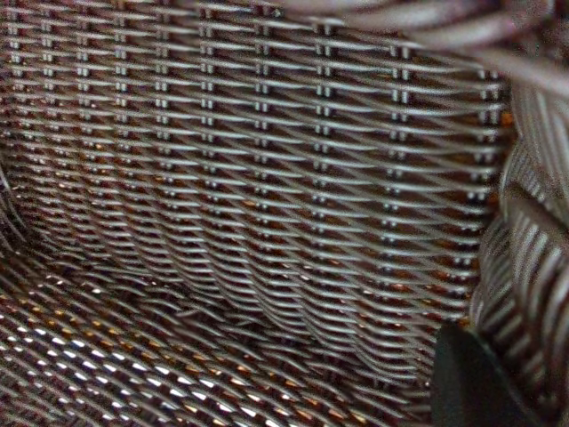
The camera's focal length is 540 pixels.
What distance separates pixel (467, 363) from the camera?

About 10.6 cm

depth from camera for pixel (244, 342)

About 22.9 cm

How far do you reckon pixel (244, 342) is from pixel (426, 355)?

About 7.6 cm

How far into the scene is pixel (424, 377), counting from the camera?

About 19.9 cm

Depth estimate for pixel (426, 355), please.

About 19.5 cm

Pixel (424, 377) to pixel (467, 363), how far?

About 10.0 cm

